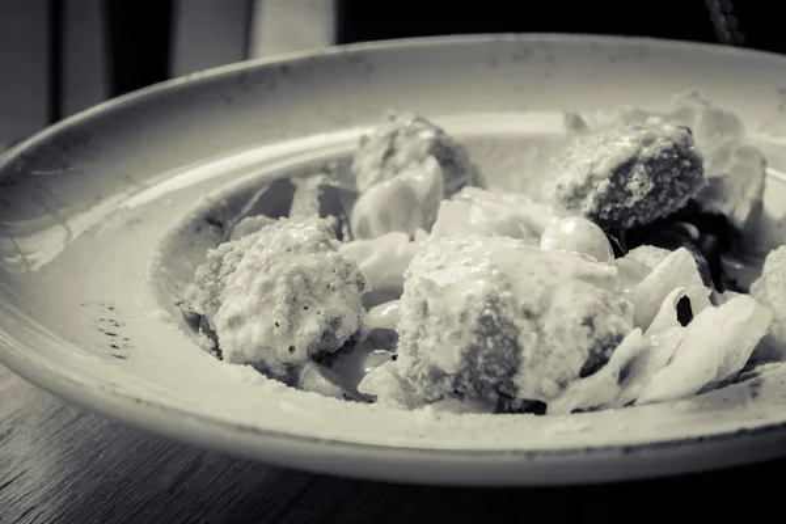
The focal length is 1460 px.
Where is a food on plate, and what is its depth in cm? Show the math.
Pixel: (503, 320)
Edges: (398, 333), (629, 307)
Apparent size = √((629 - 398)² + (333 - 307)²) = 232 px
Physical size ≈ 6.0 cm
Depth = focal length · physical size / apparent size = 1460 · 6.0 / 232 = 37.8 cm
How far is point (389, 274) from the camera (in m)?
0.475
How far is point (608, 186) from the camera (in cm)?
47.1
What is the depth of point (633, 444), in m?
0.319
